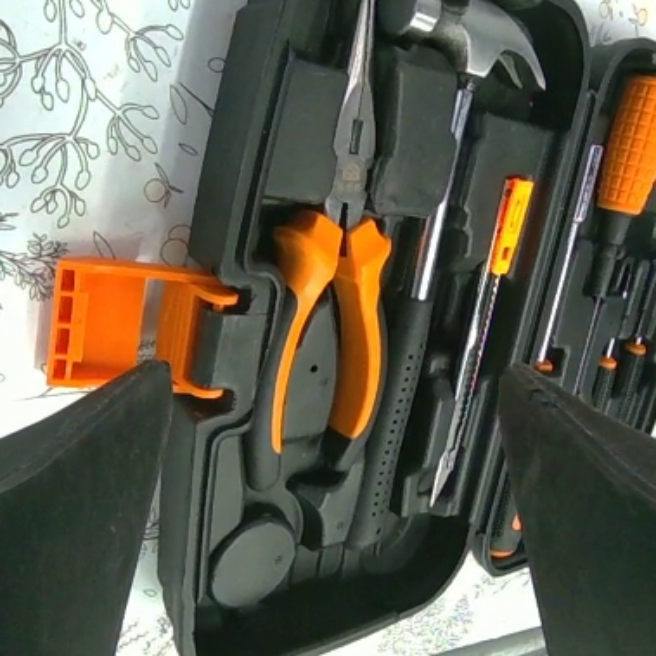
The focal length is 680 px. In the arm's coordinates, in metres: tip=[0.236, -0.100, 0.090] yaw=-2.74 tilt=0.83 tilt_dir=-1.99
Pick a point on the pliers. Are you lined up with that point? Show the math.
Pliers: pixel (334, 244)
Spot straight below the gripper: (214, 305)
Gap right in the picture ≈ 0.043 m
Gap up in the picture ≈ 0.010 m
Picture right, in the arm's axes = (cos(yaw), sin(yaw)) = (cos(-2.74), sin(-2.74)) = (-0.920, -0.391)
Picture up, in the arm's axes = (-sin(yaw), cos(yaw)) = (0.391, -0.920)
Move = gap right × picture right + gap up × picture up = 0.043 × (-0.920, -0.391) + 0.010 × (0.391, -0.920) = (-0.036, -0.026) m
New position = tip + move = (0.236, -0.100) + (-0.036, -0.026) = (0.200, -0.126) m
Length of the move = √((-0.036)² + (-0.026)²) = 0.044 m
Lined up (within 0.02 m)? 0.044 ≥ 0.02, so no
